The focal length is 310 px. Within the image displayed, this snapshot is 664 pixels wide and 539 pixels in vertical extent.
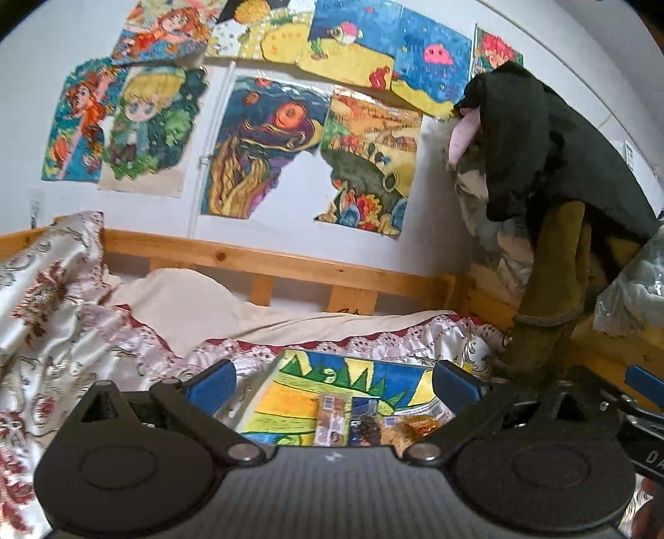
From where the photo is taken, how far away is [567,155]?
0.389 meters

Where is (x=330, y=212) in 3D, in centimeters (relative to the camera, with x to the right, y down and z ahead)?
(-1.1, -19.1, 76.0)

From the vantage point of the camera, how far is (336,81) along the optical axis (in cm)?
66.8

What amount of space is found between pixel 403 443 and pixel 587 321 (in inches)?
16.84

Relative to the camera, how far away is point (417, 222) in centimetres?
81.2

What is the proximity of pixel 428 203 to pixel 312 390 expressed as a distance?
23.05 inches

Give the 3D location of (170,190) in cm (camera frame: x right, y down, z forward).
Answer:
(-40.6, -24.1, 65.4)

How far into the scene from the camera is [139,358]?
17.23 inches

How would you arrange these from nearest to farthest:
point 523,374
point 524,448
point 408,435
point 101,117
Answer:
point 524,448 < point 408,435 < point 523,374 < point 101,117

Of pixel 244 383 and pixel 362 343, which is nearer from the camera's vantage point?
pixel 244 383

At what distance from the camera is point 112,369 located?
361mm

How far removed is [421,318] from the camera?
27.69 inches

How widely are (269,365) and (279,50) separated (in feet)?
2.450

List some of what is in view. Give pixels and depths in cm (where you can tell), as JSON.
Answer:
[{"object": "bright painted sheet", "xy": [290, 393], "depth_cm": 49.6}, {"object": "flowered satin bedcover", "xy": [54, 314]}, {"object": "beige pillow", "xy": [182, 302], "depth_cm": 57.0}, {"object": "wooden rail", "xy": [265, 258], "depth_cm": 69.0}]

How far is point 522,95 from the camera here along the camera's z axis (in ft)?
1.412

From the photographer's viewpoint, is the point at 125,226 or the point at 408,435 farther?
the point at 125,226

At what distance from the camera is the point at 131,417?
2.49 inches

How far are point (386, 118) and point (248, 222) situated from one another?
1.493ft
